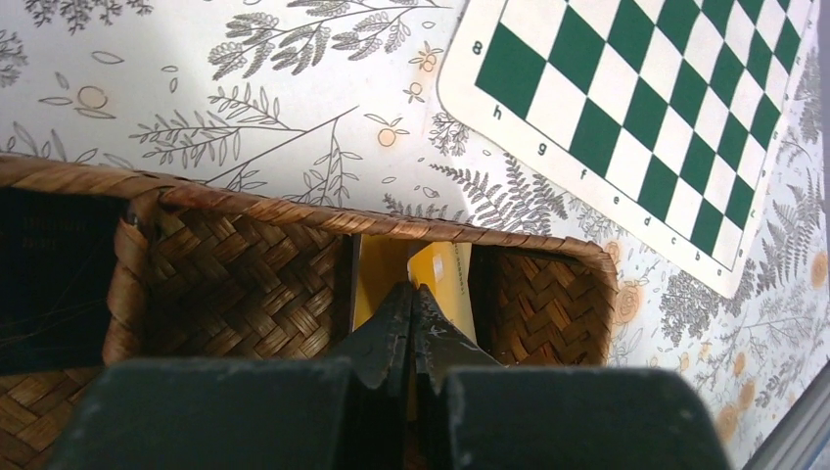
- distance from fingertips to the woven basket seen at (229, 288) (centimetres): 7.0
